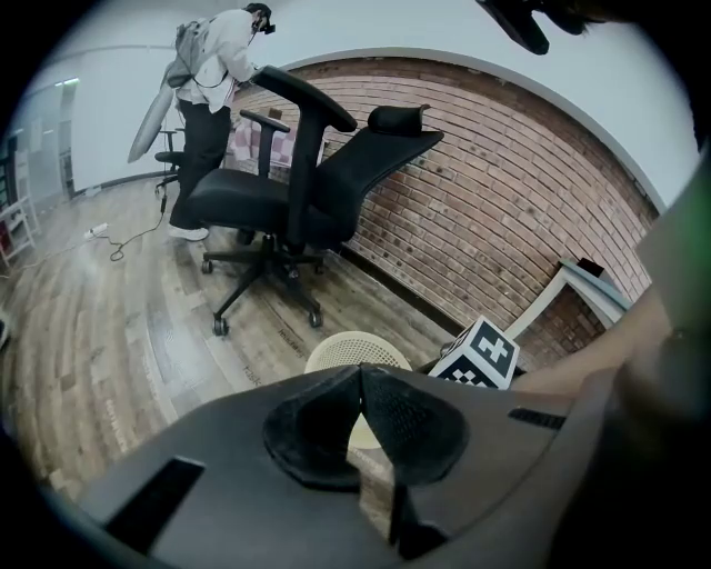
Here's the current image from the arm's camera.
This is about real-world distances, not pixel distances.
As the crow flies, the spot at (382, 221) to the spot at (389, 262) is 27.0cm.
Taking depth into account, the black office chair at pixel (301, 188) and the spot at (479, 267) are 91.9cm apart.
Between the black office chair at pixel (301, 188) and the spot at (321, 165), the more distant from the lens is the spot at (321, 165).
The image puts the spot at (237, 206) at a depth of 33.2cm.
